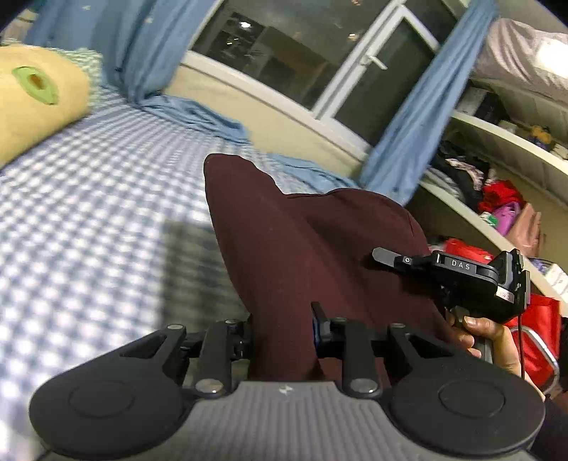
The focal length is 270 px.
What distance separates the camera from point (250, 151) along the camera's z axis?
1097 millimetres

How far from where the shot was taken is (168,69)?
807mm

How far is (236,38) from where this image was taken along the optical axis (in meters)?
0.978

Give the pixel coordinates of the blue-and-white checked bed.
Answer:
(88,220)

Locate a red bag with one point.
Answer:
(533, 319)

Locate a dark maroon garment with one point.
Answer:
(302, 241)

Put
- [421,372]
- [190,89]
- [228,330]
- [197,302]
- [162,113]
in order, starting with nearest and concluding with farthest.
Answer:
[421,372] < [228,330] < [197,302] < [162,113] < [190,89]

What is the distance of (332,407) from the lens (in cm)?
5.3

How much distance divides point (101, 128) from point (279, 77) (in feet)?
3.167

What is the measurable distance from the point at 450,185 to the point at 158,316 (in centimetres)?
136.1

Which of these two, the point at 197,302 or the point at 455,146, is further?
the point at 455,146

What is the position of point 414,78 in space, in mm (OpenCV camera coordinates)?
(789, -1032, 1228)

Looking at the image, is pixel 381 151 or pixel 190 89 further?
pixel 381 151

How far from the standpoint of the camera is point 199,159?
69.8 centimetres

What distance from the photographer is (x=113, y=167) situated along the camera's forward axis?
41.7cm

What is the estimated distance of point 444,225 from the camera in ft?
4.142

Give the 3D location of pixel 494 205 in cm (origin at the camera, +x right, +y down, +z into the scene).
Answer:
(99.0, -19.9, 94.4)

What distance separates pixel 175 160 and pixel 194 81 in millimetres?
657

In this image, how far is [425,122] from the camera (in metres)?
1.125

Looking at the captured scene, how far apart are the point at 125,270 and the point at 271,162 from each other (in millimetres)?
962
